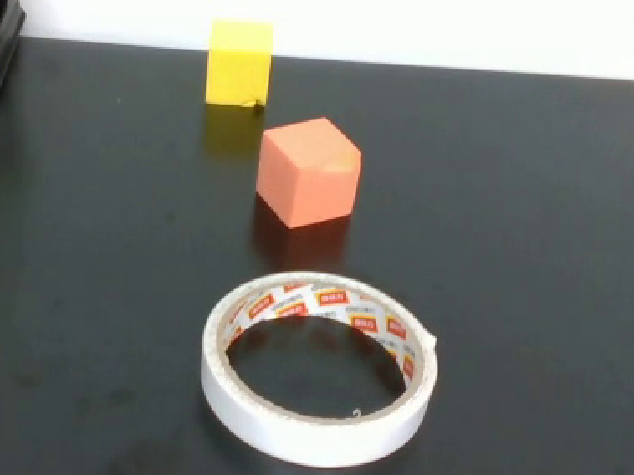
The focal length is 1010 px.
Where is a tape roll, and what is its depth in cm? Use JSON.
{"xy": [303, 440], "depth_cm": 37.8}
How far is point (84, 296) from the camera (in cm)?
45.2
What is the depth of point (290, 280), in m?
0.443
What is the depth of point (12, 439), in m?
0.387
